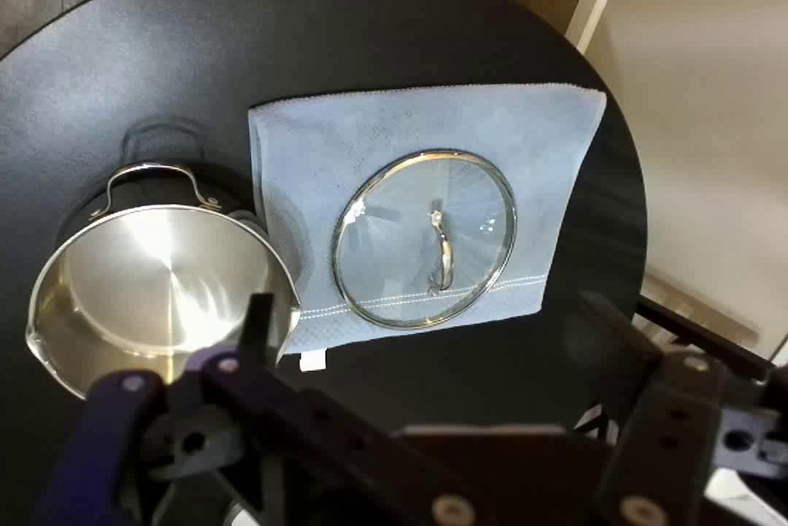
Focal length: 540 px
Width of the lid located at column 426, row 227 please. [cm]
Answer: 25.3
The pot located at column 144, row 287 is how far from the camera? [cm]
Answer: 62.3
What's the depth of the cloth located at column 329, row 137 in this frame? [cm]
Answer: 59.3
